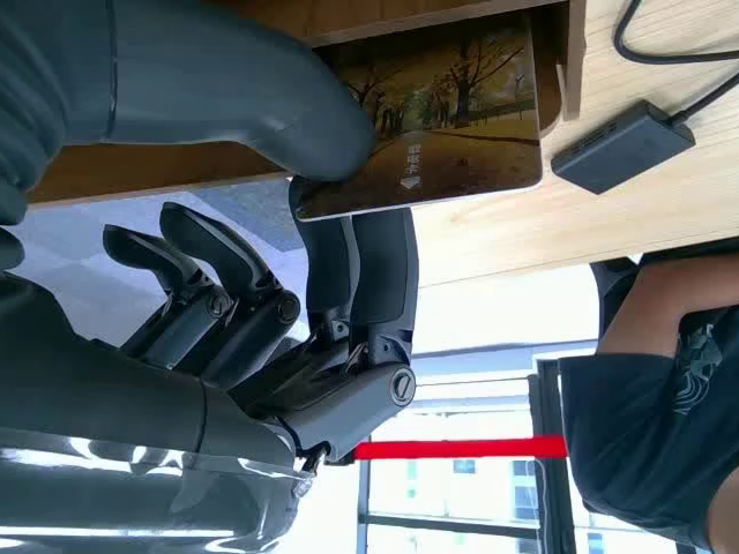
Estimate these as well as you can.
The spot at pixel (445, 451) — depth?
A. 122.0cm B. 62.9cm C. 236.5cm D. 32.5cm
A
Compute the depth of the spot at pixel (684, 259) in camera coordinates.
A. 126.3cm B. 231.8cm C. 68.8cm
C
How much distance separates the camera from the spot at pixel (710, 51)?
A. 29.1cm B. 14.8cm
A
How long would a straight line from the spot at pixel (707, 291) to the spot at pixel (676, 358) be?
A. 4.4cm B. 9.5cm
B
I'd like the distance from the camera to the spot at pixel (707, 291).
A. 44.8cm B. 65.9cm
B
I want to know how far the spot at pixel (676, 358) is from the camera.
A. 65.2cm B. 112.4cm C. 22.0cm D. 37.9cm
A
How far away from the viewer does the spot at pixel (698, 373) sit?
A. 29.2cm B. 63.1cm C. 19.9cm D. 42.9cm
B
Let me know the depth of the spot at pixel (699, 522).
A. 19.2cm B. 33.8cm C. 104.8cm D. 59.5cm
D
